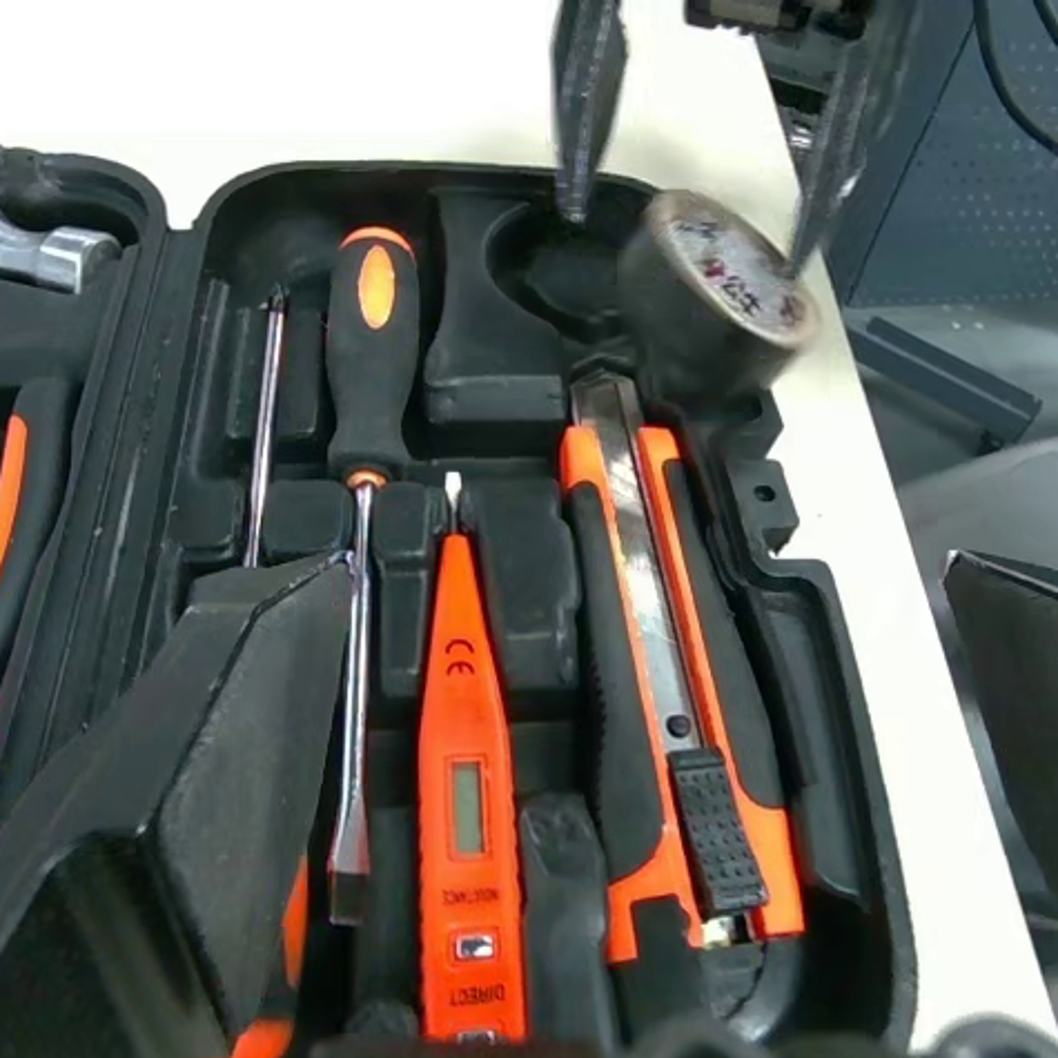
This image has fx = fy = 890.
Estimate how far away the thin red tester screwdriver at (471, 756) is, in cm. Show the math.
Real size ≈ 1.7 cm
Endpoints: (418, 758), (510, 755)
Size in pixels = sqrt((510 - 418)^2 + (758 - 755)^2) = 92 px
Depth = focal length * real size / size in pixels = 890 * 1.7 / 92 = 16.4 cm
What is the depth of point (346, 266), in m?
0.23
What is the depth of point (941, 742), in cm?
20.0
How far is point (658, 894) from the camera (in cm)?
15.9
